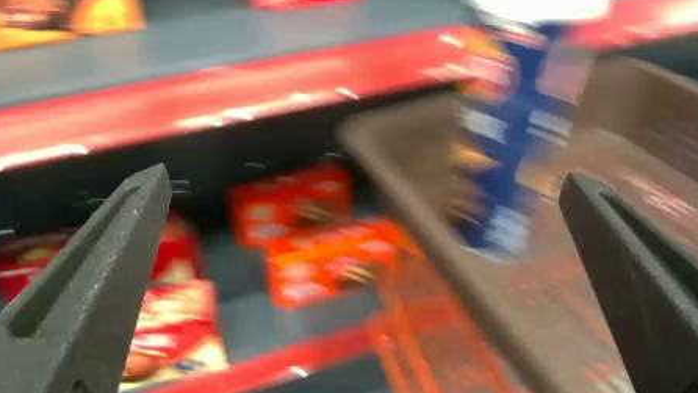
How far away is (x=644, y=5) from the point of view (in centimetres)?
49.7

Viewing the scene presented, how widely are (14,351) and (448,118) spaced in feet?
1.373

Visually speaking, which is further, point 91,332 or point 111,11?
point 111,11

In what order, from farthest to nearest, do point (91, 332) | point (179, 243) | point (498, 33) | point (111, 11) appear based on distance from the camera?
point (179, 243), point (111, 11), point (498, 33), point (91, 332)

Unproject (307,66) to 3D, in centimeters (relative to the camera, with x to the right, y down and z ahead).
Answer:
(-3.1, -9.8, 38.8)

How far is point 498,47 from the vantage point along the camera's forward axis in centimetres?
30.5

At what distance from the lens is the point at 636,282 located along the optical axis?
96mm

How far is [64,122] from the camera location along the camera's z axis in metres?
0.339

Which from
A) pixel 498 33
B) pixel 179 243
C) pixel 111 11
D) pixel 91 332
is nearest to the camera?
pixel 91 332

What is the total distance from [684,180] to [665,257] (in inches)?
19.02

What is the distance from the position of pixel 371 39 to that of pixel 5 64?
281mm

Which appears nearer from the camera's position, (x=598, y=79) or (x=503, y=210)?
(x=503, y=210)

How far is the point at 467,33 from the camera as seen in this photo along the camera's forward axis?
43.9cm

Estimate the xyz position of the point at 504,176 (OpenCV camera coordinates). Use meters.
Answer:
(0.108, -0.014, 0.359)

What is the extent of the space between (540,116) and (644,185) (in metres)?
0.236

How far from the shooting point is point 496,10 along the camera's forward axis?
29.4cm

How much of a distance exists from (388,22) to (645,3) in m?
0.258

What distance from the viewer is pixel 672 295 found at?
0.086 metres

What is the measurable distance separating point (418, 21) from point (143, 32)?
0.761 ft

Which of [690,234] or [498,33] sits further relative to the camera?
[690,234]

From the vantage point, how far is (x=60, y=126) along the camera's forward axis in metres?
0.339

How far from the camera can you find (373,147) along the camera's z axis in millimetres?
421

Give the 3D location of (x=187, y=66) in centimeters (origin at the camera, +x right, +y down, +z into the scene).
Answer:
(-11.6, -9.3, 36.8)
